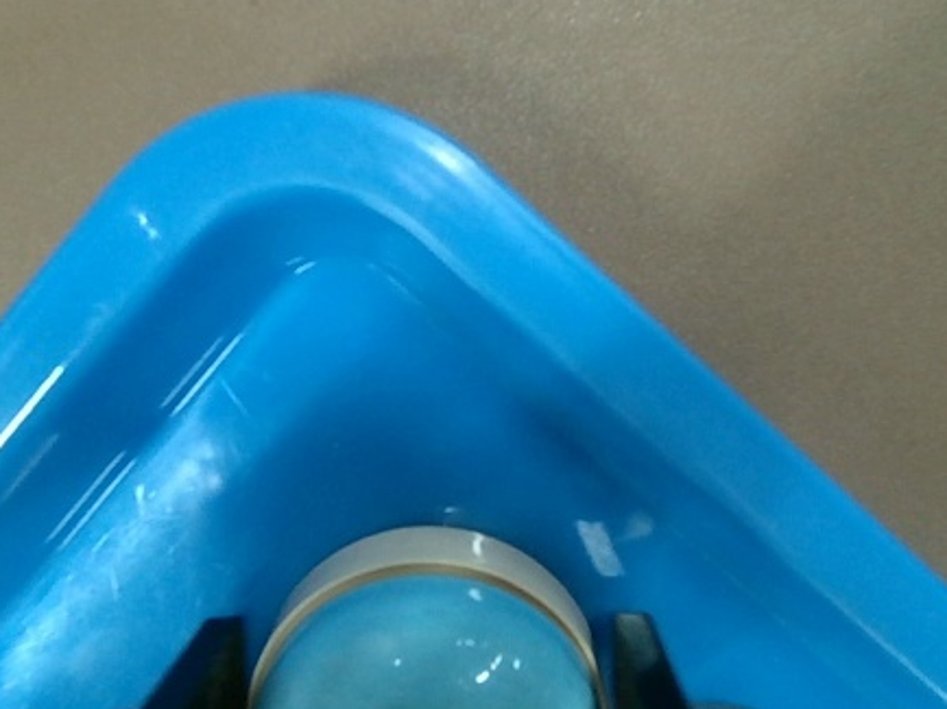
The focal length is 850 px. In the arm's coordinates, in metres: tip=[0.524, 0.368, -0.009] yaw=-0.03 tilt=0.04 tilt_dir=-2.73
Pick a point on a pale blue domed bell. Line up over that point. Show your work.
Pale blue domed bell: at (428, 694)
Spot straight below the gripper: (427, 646)
Offset right in the image ≈ 0.005 m
Offset up in the image ≈ 0.013 m (measured parallel to the ground, though from here the point appears below the landing spot)
Image right, in the arm's axes = (cos(yaw), sin(yaw)) = (cos(-0.03), sin(-0.03)) = (1.000, -0.030)
Image up, in the arm's axes = (-sin(yaw), cos(yaw)) = (0.030, 1.000)
Move = offset right × image right + offset up × image up = 0.005 × (1.000, -0.030) + 0.013 × (0.030, 1.000) = (0.005, 0.013) m
New position = tip + move = (0.524, 0.368) + (0.005, 0.013) = (0.529, 0.381) m
Length of the move = √(0.005² + 0.013²) = 0.014 m
Lined up to begin with (within 0.02 m)? 0.014 < 0.02, so yes
